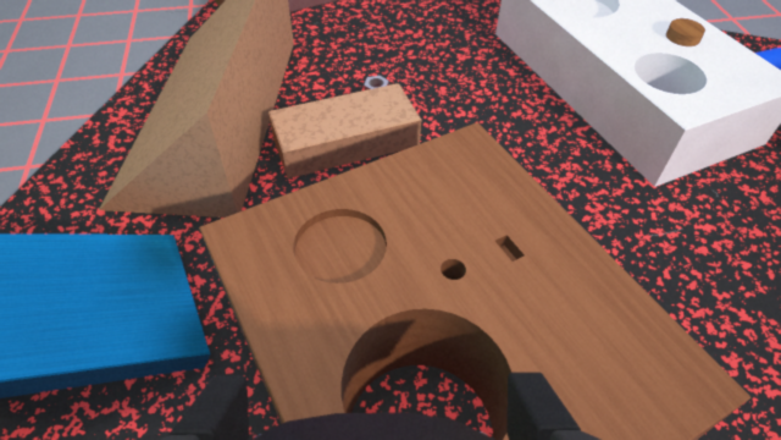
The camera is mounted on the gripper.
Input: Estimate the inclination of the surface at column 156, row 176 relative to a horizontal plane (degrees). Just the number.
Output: 90
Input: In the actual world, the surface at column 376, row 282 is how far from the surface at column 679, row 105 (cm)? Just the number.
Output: 17.6
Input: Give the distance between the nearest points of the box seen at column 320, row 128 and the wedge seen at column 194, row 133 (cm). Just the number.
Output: 0.5
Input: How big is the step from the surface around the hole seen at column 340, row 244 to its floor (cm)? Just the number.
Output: 0.4
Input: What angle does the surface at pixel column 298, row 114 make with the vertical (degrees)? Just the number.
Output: 90
